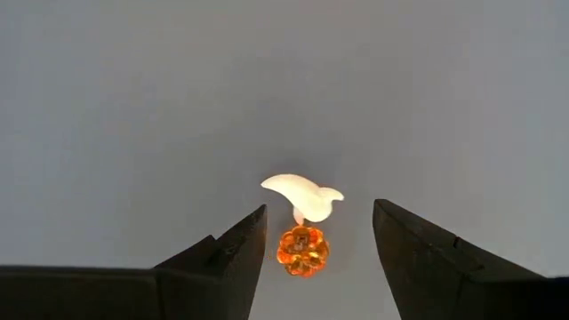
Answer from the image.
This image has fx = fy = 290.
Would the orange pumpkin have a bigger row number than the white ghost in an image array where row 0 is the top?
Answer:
Yes
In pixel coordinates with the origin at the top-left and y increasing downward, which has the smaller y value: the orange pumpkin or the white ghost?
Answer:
The white ghost
